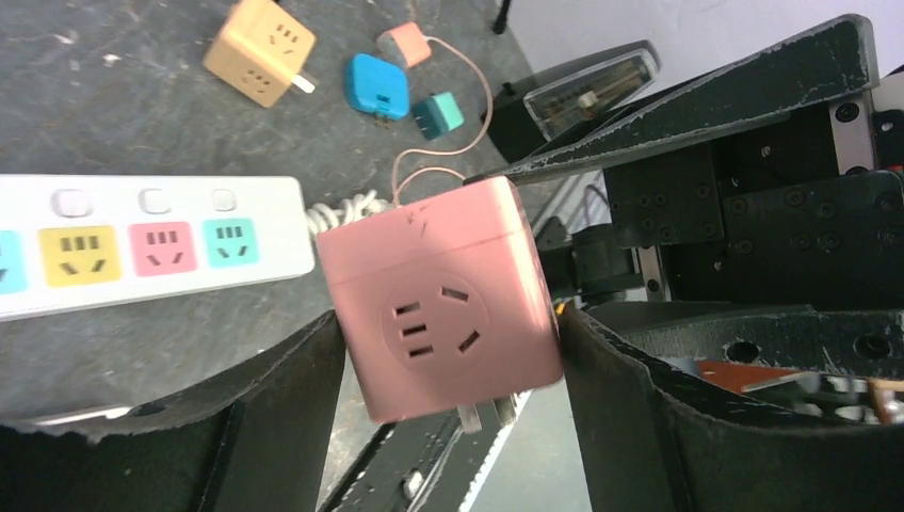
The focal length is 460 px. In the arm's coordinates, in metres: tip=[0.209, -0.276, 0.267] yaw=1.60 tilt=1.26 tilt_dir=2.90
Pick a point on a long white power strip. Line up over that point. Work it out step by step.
Long white power strip: at (114, 239)
Spot straight below the gripper: (226, 357)
Gap right in the picture ≈ -0.081 m
Gap up in the picture ≈ 0.064 m
Picture right, in the arm's axes = (cos(yaw), sin(yaw)) = (cos(1.60), sin(1.60)) = (-0.029, 1.000)
Picture up, in the arm's axes = (-sin(yaw), cos(yaw)) = (-1.000, -0.029)
Move = gap right × picture right + gap up × picture up = -0.081 × (-0.029, 1.000) + 0.064 × (-1.000, -0.029) = (-0.062, -0.083) m
Goal = tip + move = (0.209, -0.276) + (-0.062, -0.083) = (0.147, -0.359) m
Length of the move = √((-0.062)² + (-0.083)²) = 0.104 m
Already lined up (within 0.02 m)? 0.104 ≥ 0.02, so no
